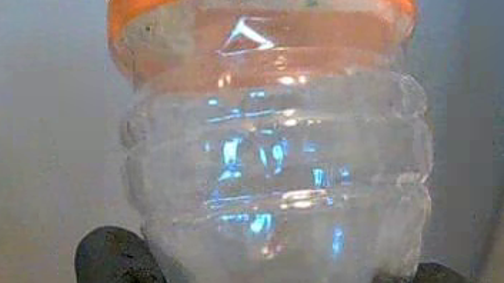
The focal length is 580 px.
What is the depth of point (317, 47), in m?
0.076
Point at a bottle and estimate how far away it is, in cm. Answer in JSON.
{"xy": [277, 139], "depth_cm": 7.4}
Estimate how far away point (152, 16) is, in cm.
7.6
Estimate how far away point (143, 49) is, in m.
0.080
